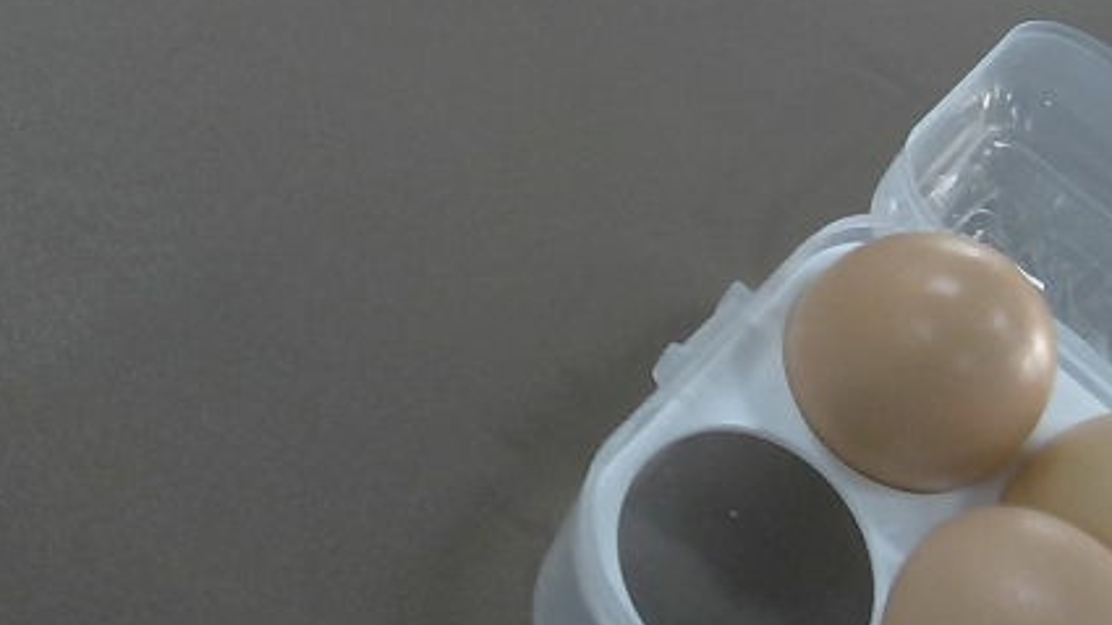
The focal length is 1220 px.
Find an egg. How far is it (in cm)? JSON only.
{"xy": [917, 346], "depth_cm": 18.4}
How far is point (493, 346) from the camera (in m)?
0.22
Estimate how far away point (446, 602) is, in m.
0.19
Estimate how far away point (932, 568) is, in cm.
16.6
